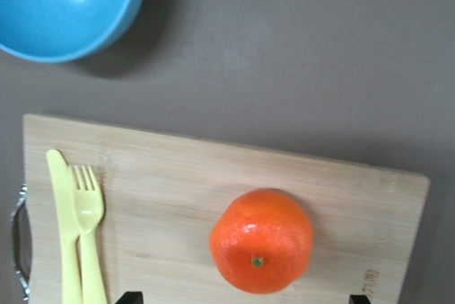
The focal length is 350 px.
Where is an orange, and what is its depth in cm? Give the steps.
Pixel: (261, 242)
Edges: (220, 272), (304, 211)
Span in pixels = √((304 − 220)² + (272 − 211)²) = 104 px
Real span ≈ 7.5 cm
Depth = focal length × real span ÷ span in pixels = 350 × 7.5 ÷ 104 = 25.2 cm
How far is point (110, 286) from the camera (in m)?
0.314
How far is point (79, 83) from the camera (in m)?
0.285
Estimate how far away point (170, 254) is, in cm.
30.1
